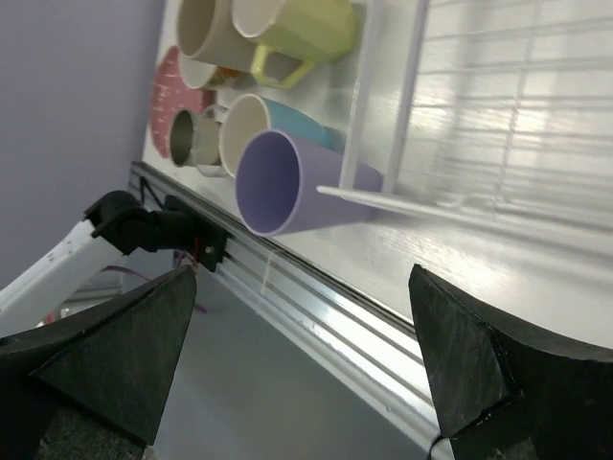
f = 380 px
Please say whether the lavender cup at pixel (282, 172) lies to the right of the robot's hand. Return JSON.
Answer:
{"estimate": false}
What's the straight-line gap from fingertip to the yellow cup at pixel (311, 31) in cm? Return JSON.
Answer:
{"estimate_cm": 28.7}
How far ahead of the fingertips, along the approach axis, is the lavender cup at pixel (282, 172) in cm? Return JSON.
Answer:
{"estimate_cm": 18.4}
